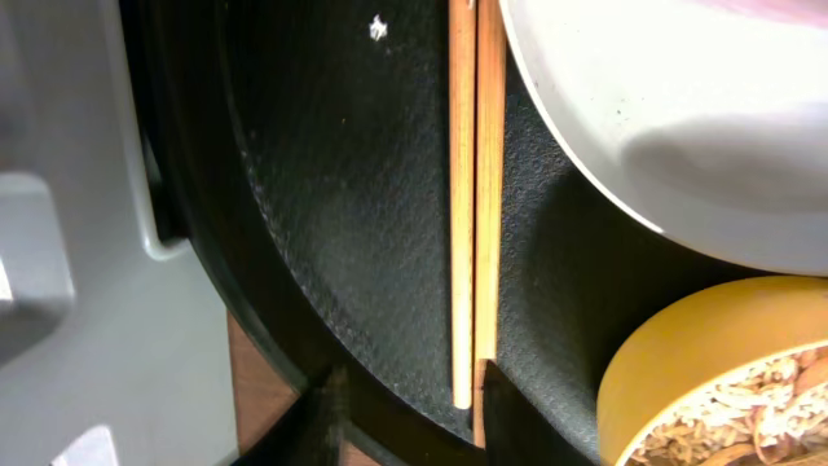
If I poke the yellow bowl located at (x=754, y=319) on its right side, will it slide toward the centre of the photo?
Answer:
yes
If the camera were level and pointing due north, would the yellow bowl located at (x=754, y=319) be toward the east or west?
Answer:
east
